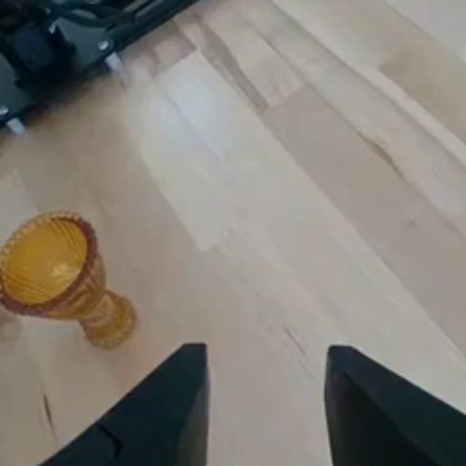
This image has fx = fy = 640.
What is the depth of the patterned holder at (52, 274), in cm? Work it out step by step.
Real span ≈ 5.5 cm
Opposite edges: (17, 311), (102, 267)
Span in pixels = √((102 - 17)² + (311 - 267)²) = 96 px
Depth = focal length · real span / span in pixels = 640 · 5.5 / 96 = 36.7 cm
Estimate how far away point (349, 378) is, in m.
0.09
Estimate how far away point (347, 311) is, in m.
0.40
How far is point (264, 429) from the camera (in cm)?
37.7
